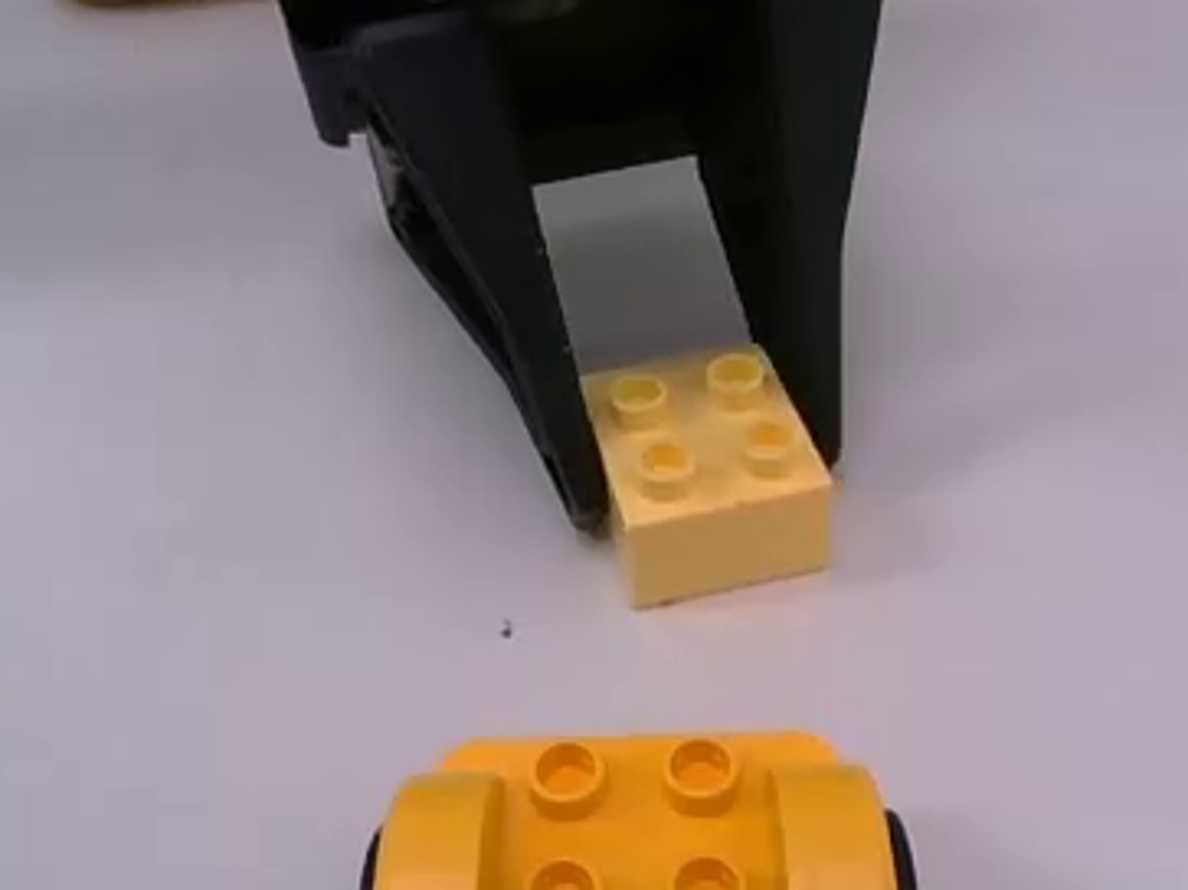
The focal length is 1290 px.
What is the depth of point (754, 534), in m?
0.20
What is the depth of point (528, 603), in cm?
20.5
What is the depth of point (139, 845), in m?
0.18
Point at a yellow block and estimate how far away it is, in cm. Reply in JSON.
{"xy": [718, 476], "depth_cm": 19.5}
